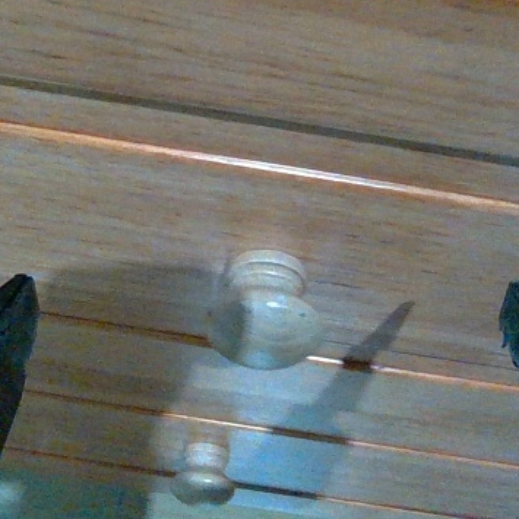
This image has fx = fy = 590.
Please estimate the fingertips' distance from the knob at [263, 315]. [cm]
Roughly 1 cm
